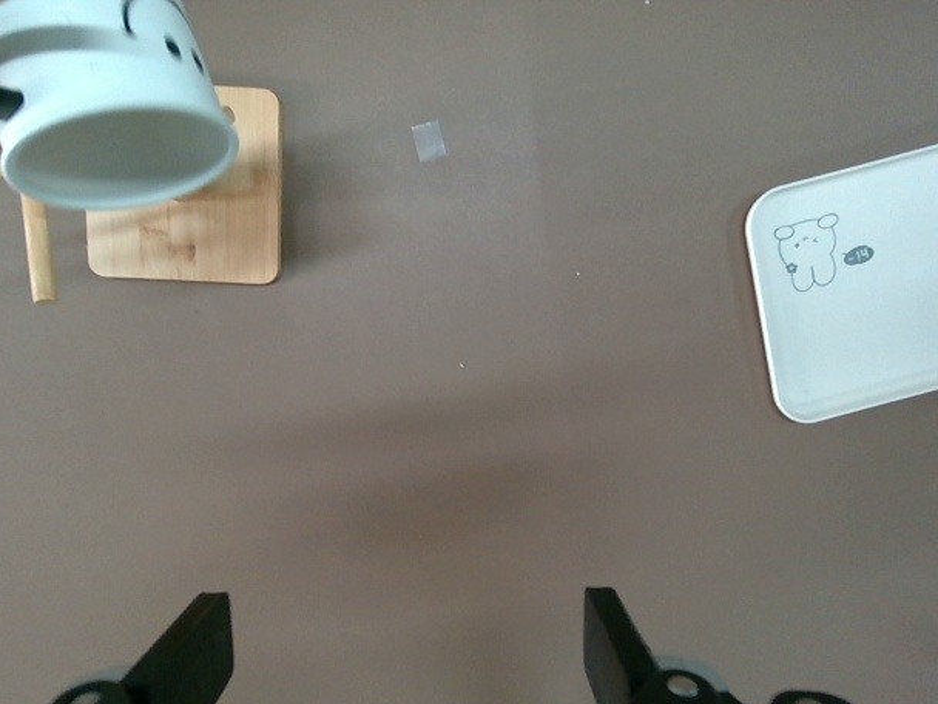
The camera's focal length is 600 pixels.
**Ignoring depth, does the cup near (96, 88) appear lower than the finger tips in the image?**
No.

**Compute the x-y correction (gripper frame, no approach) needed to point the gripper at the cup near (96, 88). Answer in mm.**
It's 121 millimeters left and 164 millimeters up.

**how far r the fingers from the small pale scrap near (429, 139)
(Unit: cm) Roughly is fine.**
44 centimeters, roughly.

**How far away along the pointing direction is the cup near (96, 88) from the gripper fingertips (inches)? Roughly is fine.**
3 inches from the fingertips.

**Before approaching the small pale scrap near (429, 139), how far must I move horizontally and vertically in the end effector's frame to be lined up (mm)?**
You'd move 7 millimeters left and 234 millimeters up.

